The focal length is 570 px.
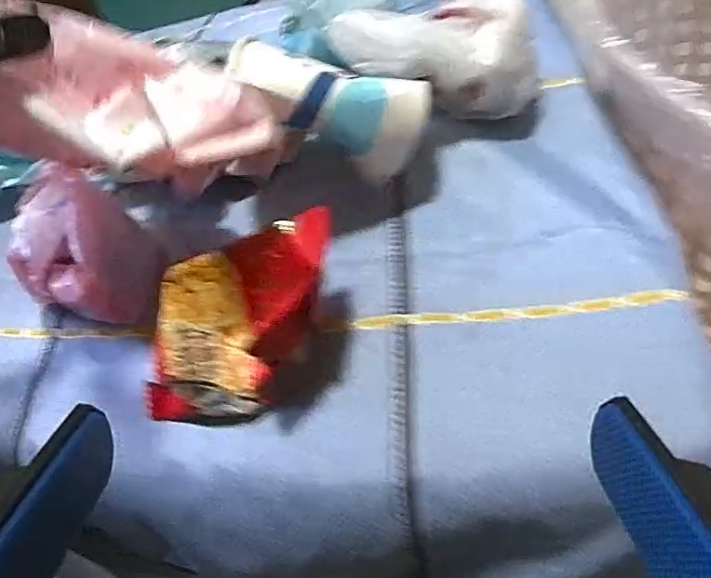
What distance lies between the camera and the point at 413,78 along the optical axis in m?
0.263

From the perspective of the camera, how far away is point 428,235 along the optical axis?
246 millimetres

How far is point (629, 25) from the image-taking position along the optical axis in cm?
32.0

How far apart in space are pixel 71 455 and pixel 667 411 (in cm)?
17.8

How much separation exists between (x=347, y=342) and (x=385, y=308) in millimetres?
20

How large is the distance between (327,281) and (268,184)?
0.254 feet

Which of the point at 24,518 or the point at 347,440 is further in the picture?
the point at 347,440

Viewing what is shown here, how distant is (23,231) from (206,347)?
11.2 centimetres

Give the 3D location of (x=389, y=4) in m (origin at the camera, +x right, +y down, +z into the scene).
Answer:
(0.019, -0.159, 0.295)

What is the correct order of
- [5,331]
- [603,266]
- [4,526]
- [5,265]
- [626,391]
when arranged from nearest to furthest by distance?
1. [4,526]
2. [626,391]
3. [603,266]
4. [5,331]
5. [5,265]

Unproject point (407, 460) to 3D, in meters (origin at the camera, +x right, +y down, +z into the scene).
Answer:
(0.017, 0.057, 0.185)

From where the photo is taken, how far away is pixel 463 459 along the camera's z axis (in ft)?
0.592

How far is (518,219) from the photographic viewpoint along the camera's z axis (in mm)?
240

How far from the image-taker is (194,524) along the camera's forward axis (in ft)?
0.640

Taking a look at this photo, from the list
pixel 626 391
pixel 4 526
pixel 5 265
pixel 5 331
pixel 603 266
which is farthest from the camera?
pixel 5 265

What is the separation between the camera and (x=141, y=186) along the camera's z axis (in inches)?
12.33

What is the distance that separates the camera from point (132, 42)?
201 millimetres

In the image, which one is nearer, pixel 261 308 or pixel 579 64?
pixel 261 308

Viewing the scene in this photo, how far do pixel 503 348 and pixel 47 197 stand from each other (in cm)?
19.9

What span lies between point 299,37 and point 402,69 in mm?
95

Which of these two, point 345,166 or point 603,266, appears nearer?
point 603,266

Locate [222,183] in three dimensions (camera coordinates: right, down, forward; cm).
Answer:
(-7.1, -5.6, 29.9)

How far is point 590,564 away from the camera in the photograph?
0.593ft
